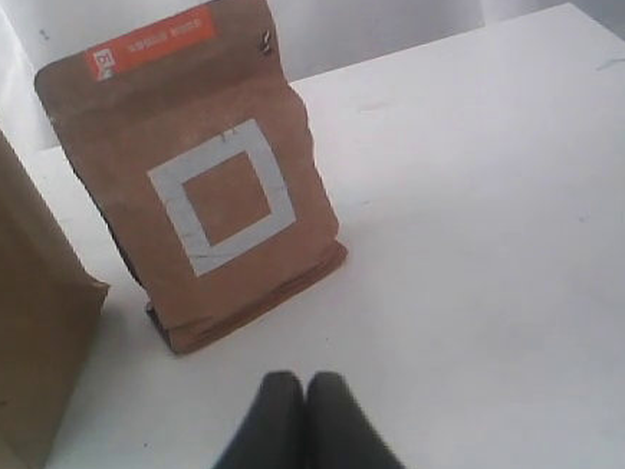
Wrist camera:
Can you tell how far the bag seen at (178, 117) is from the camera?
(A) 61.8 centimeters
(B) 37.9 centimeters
B
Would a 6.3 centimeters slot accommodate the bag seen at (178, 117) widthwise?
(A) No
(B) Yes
A
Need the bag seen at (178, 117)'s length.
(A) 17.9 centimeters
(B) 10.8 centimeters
A
